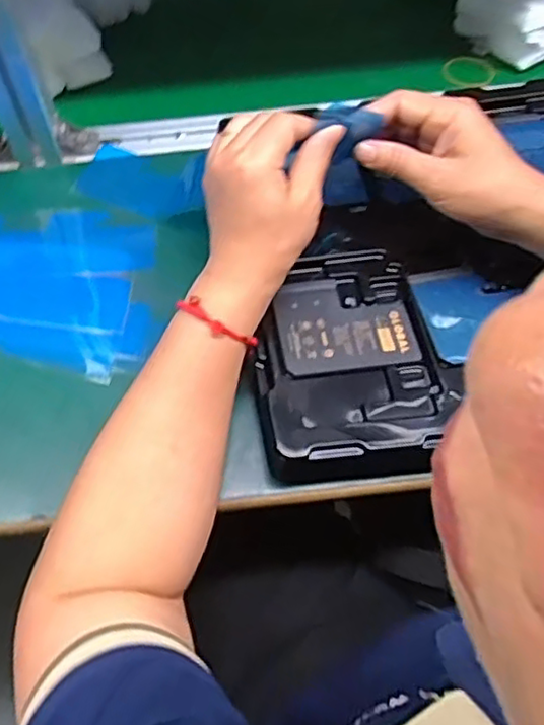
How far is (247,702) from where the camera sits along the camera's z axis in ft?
1.696

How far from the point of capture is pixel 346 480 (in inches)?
17.75

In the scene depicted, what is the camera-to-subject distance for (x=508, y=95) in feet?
1.729

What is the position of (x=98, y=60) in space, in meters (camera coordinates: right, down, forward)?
(-0.172, -0.301, 0.562)

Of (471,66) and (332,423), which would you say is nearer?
(332,423)

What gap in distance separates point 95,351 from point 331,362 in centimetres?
17.1

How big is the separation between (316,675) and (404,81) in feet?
1.641

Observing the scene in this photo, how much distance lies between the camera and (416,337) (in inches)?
17.61

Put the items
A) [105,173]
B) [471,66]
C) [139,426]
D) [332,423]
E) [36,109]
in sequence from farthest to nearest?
[471,66], [105,173], [36,109], [332,423], [139,426]

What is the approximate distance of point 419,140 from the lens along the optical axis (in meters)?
0.432

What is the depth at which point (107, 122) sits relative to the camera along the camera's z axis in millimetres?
561

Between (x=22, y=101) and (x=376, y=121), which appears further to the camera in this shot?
(x=22, y=101)

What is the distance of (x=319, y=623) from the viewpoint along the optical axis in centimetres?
55.9

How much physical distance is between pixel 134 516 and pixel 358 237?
9.99 inches

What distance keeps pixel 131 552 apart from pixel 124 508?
22 mm

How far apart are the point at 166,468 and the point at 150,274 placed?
17.3 cm

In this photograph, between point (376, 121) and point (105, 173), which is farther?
point (105, 173)

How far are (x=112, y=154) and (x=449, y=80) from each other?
0.334m

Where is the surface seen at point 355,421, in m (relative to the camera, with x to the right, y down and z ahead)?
(0.048, 0.031, 0.423)

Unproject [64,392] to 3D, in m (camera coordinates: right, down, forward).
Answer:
(-0.153, 0.020, 0.459)

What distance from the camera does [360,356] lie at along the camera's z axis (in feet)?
1.440

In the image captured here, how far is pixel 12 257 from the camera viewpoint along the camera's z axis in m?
0.487

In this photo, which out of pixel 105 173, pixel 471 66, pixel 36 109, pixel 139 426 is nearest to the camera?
pixel 139 426
